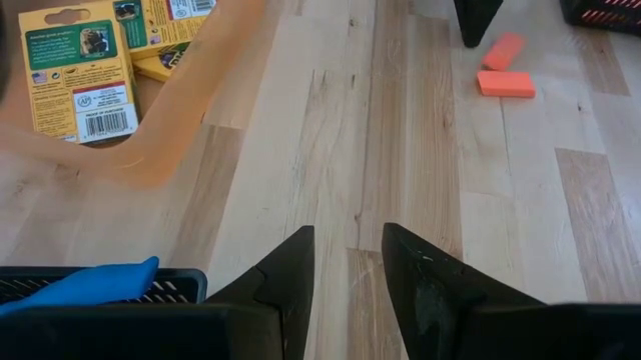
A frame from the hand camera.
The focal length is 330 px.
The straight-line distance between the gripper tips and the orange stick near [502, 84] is 26 cm.
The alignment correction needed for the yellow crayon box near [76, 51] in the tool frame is 20 cm to the left and 7 cm up.
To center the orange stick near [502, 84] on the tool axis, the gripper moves 15 cm to the right and 4 cm up.
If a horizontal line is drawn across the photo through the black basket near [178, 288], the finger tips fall above it.
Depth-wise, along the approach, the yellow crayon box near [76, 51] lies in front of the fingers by 17 cm.
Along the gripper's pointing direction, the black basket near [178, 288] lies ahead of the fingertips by 4 cm.
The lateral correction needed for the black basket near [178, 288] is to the left.
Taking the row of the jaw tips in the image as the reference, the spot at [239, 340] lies below it.
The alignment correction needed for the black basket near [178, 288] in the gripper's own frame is 9 cm to the left and 5 cm down.
